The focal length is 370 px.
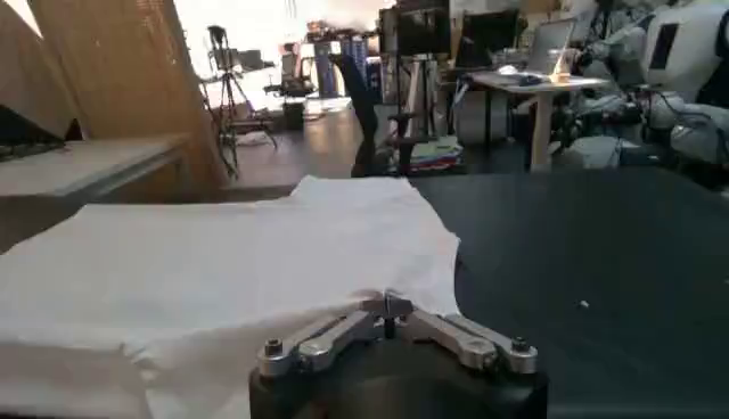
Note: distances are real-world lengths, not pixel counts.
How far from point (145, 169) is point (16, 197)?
1.214 feet

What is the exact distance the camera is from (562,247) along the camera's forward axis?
41.8cm

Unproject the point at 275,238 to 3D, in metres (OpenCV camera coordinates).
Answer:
(-0.119, 0.031, 0.481)

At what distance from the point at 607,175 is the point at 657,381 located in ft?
1.388

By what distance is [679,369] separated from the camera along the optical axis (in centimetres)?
26.1

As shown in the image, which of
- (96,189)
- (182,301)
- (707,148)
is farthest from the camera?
(707,148)

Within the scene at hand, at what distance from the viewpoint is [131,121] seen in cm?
144.1

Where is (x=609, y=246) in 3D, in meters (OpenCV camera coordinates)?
(0.270, 0.035, 0.410)

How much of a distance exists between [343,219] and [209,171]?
1001 millimetres

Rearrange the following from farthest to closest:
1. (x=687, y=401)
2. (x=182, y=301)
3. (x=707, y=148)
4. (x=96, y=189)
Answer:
(x=707, y=148) → (x=96, y=189) → (x=182, y=301) → (x=687, y=401)

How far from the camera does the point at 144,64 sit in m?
1.364

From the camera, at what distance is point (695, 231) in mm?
423

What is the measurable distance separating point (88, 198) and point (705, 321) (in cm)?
117.0

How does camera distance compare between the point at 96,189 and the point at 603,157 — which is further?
the point at 603,157

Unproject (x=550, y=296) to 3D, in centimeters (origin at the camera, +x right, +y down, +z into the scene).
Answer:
(17.1, 7.6, 34.5)

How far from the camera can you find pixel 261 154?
420.3cm

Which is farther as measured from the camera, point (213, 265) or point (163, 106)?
point (163, 106)

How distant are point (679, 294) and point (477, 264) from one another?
0.178 m

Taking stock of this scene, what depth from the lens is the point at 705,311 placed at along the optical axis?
310mm

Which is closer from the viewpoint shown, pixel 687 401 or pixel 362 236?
pixel 687 401

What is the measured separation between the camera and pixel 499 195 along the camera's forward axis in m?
0.558

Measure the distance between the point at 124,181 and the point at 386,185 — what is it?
0.849m

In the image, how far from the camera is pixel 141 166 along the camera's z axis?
1127 millimetres
